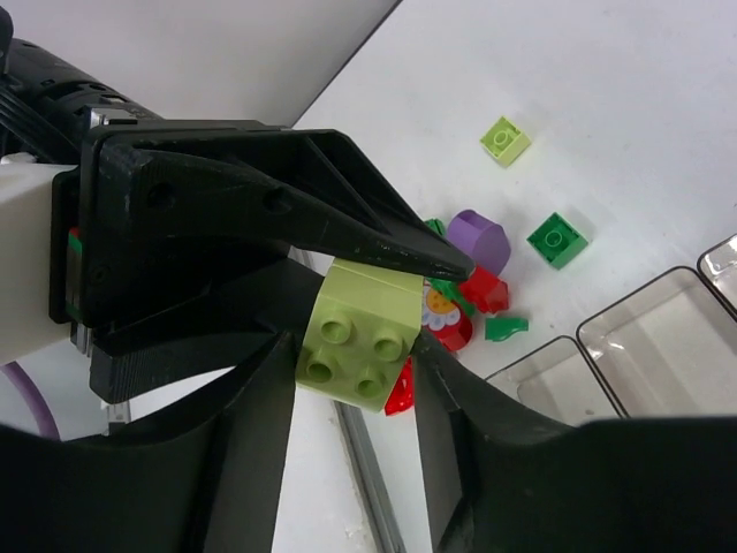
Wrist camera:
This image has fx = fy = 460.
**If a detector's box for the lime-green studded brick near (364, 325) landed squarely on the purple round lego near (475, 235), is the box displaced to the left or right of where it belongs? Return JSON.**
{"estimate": "right"}

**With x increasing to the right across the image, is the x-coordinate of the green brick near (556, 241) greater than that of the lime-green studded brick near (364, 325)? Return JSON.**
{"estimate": "yes"}

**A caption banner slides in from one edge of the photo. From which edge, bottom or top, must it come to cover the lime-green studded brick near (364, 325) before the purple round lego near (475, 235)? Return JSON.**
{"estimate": "bottom"}

